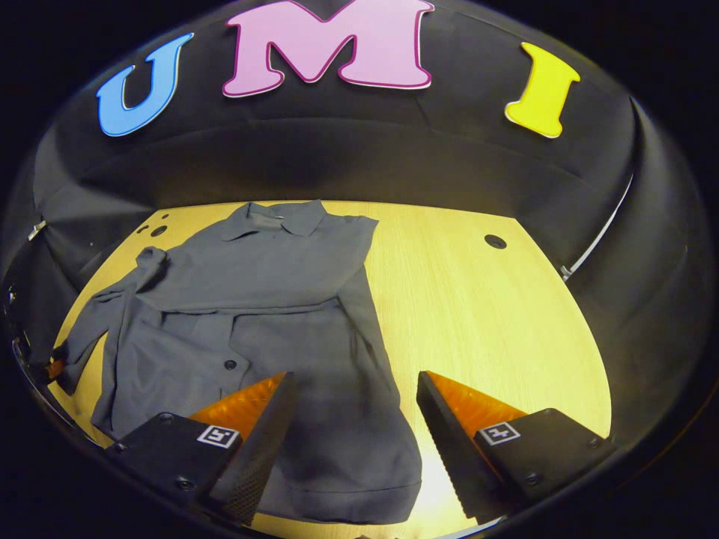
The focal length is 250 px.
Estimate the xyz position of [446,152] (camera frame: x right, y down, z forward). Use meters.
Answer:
(0.175, -0.269, 0.410)

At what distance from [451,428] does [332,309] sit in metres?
0.246

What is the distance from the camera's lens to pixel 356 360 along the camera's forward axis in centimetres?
25.2

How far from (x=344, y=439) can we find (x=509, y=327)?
282mm

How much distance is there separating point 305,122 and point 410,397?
1.648 ft

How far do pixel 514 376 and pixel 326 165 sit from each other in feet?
1.740

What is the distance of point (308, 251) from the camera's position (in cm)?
39.5

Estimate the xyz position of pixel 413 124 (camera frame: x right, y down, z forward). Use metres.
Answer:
(0.100, -0.300, 0.357)

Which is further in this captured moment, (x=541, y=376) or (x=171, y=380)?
(x=541, y=376)

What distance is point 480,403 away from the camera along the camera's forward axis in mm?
89

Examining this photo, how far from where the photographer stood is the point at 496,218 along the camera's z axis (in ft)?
1.849

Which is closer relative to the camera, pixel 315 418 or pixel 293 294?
pixel 315 418

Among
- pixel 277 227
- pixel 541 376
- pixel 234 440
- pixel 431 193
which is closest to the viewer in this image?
pixel 234 440

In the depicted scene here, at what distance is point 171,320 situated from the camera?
0.266 metres

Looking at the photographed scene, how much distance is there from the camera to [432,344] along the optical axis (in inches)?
11.07

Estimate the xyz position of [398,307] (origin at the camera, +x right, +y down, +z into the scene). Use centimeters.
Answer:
(5.4, 6.0, 32.9)

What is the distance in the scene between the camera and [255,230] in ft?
1.450

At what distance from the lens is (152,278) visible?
10.78 inches

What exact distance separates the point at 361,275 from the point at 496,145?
40.9 centimetres

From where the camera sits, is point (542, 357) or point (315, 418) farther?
point (542, 357)

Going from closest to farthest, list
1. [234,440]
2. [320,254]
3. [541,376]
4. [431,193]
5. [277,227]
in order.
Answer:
[234,440] < [541,376] < [320,254] < [277,227] < [431,193]

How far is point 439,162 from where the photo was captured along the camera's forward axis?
43.7cm

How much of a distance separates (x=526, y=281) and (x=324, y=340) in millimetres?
380
